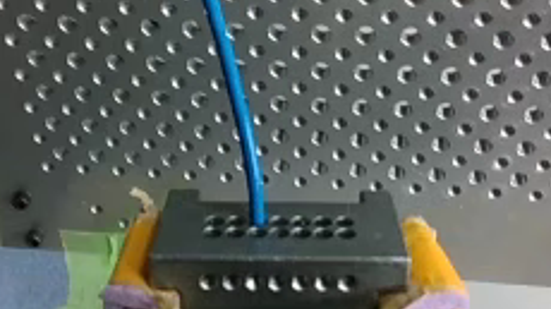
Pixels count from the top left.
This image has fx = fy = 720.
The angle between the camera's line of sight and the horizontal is 49 deg.
